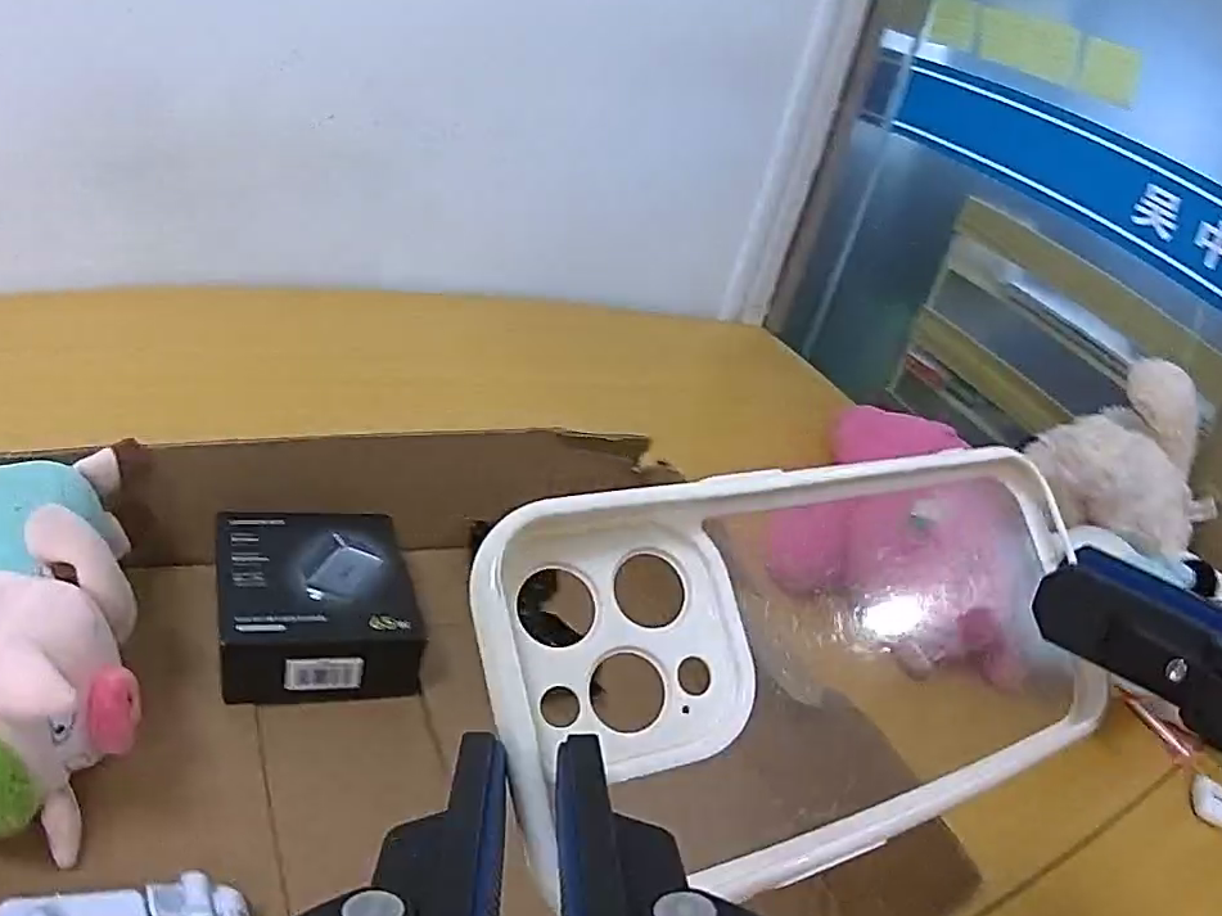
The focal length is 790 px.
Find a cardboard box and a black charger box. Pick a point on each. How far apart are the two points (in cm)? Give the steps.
Cardboard box: pixel (279, 801), depth ~ 33.4 cm
Black charger box: pixel (315, 591), depth ~ 38.1 cm
Difference in the image plane ~ 9.4 cm
Depth difference = 38.1 - 33.4 = 4.7 cm
Total distance = sqrt(difference in the image plane**2 + depth difference**2) = sqrt(9.4**2 + 4.7**2) = 10.5 cm
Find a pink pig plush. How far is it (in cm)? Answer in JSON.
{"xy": [22, 685], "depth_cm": 23.8}
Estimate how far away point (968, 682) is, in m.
0.170
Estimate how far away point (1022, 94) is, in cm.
67.8
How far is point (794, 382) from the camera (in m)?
0.924
